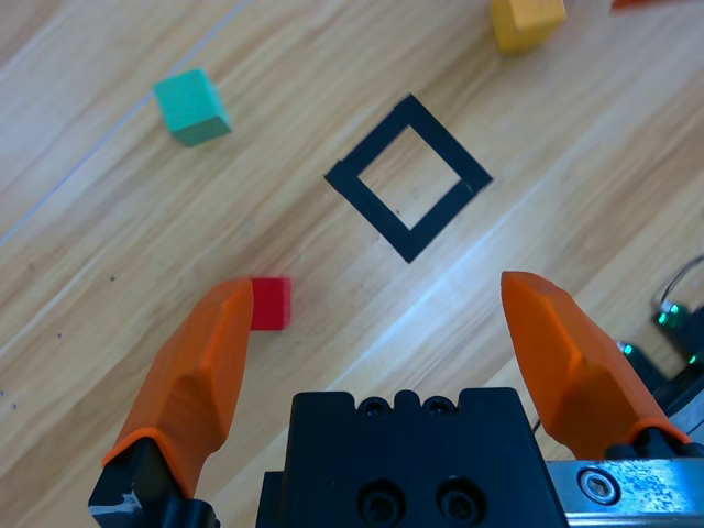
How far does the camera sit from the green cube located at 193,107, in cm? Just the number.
32.4
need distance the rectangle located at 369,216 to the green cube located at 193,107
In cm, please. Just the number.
16.0
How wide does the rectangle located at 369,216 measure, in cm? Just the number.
10.2
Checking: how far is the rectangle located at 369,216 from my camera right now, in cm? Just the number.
36.6
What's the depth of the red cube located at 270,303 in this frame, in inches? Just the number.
12.8
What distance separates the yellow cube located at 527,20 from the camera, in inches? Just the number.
12.8
